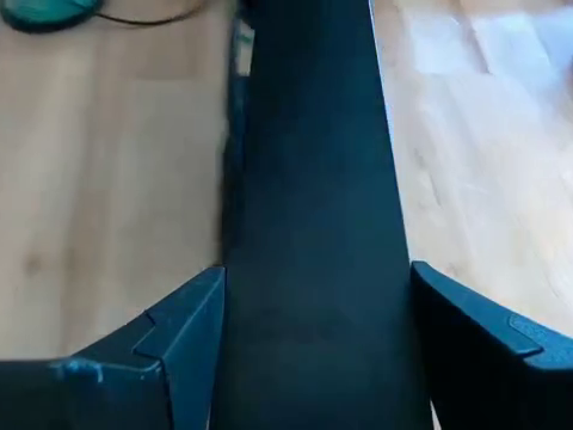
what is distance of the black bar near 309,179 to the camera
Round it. That's 0.11 meters.
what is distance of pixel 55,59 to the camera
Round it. That's 0.23 meters.
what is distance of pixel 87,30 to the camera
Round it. That's 0.24 meters.
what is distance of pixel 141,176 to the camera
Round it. That's 0.19 meters.
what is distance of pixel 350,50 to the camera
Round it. That's 0.14 meters.
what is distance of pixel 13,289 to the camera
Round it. That's 0.16 meters.
